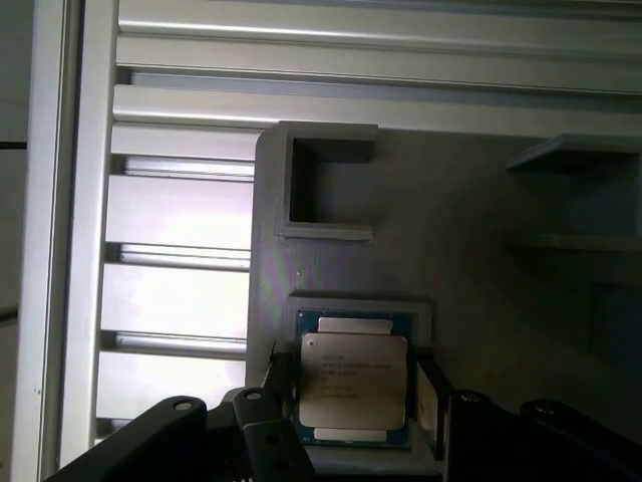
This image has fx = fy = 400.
How far is point (304, 362) located from point (260, 417)? Report lengths in centimeters. Leave out the unit.
6.1
Find the distance between point (180, 74) and the camera. Report lengths in centimeters. Leave out the unit.
17.8
Point (90, 324) or point (260, 417), farther from camera?
point (90, 324)
